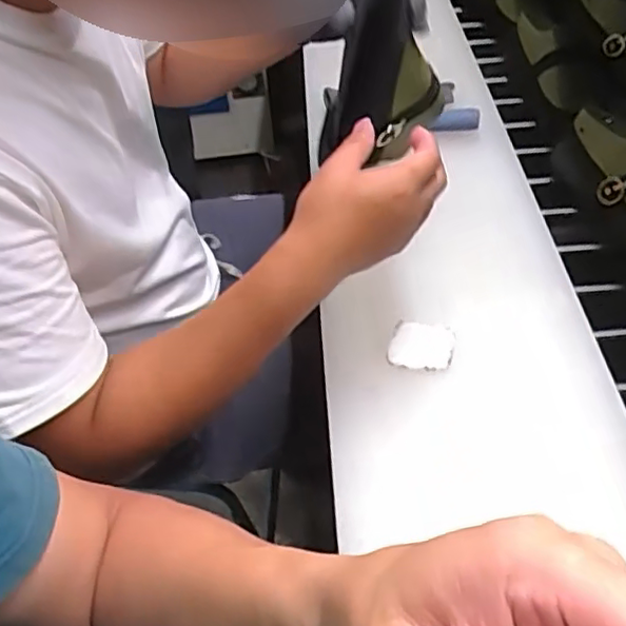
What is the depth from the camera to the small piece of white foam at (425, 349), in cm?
58.0
